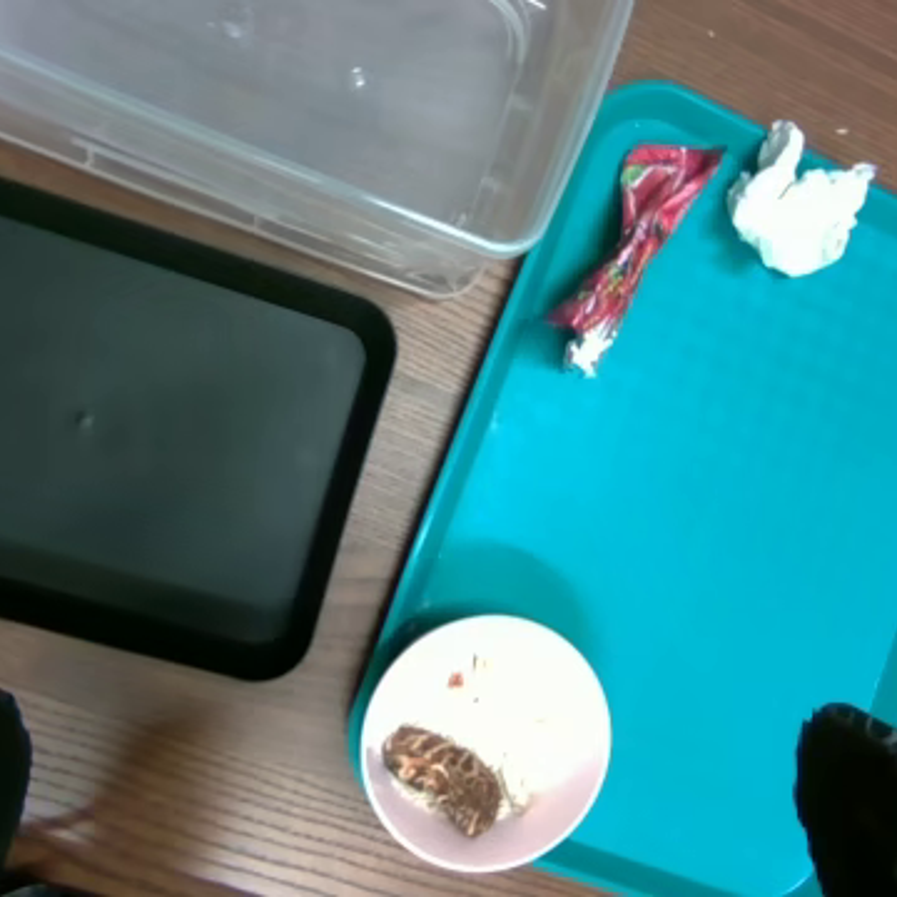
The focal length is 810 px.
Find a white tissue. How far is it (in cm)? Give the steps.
Location: (793, 213)
Edge pixels: (742, 174), (850, 232)
Span in pixels = √((850 − 742)² + (232 − 174)²) = 123 px
True span ≈ 6.6 cm
Depth = focal length × true span ÷ span in pixels = 810 × 6.6 ÷ 123 = 43.5 cm
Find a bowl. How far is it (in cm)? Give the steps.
Location: (489, 683)
Edge pixels: (362, 743), (609, 743)
Span in pixels = 609 − 362 = 247 px
True span ≈ 12.1 cm
Depth = focal length × true span ÷ span in pixels = 810 × 12.1 ÷ 247 = 39.7 cm
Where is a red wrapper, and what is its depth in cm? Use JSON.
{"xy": [666, 173], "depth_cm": 42.1}
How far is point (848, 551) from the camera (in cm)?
46.3
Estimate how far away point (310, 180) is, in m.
0.314
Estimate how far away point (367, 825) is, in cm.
41.5
